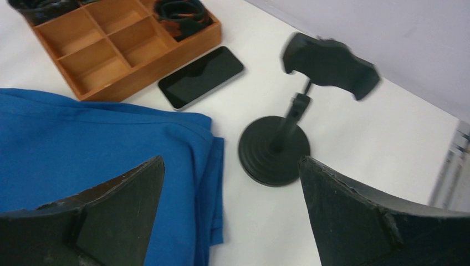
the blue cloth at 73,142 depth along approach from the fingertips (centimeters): 11.6
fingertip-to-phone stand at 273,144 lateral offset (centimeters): 5.9 to the right
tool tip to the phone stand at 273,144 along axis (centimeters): 12.7
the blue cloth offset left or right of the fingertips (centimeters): 21.8 to the left
